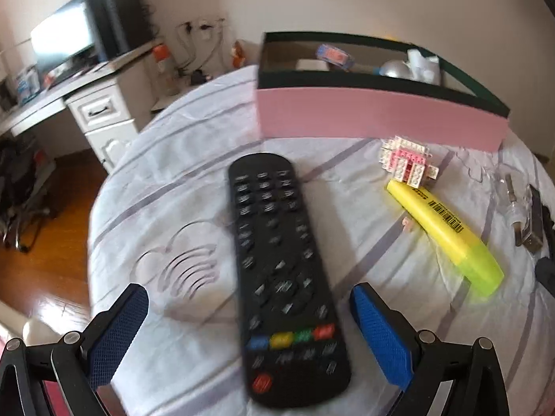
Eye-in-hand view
1. To push the yellow highlighter @ (436, 218) away from the black remote control @ (293, 345), which side of the yellow highlighter @ (436, 218) does my hand go on, right or left, from the camera's view?
a) left
b) right
a
2. If something were placed exactly halfway between the black remote control @ (293, 345) and the yellow highlighter @ (436, 218), would it appear to the left of the black remote control @ (293, 345)?
a) no
b) yes
a
